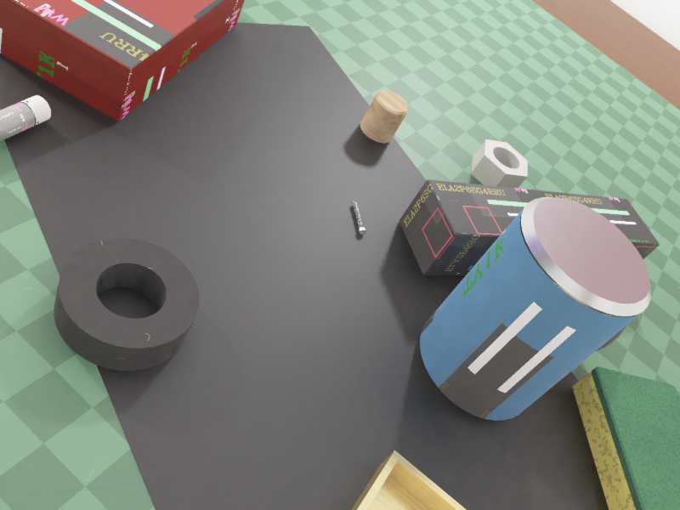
I'm checking: the nut seen at (494, 170) further than 90 cm from the camera? Return a boolean.
False
How far from the camera would you say the can seen at (533, 308) is, in cm?
31.8
For this image, determine the depth of the surface at (320, 52). Use cm.
56.7
How far does the cylinder seen at (384, 116) lie from the point of view of this shot, in cm?
49.7
What's the range from the camera to the surface at (148, 287), in cm?
33.8
Find the depth of the surface at (577, 257). Use cm.
31.9
Let me know whether the surface at (274, 181) is farther from the camera than 30 cm. Return a boolean.
True
Nearer to camera: the surface at (443, 342), or the surface at (638, 104)?
surface at (443, 342)
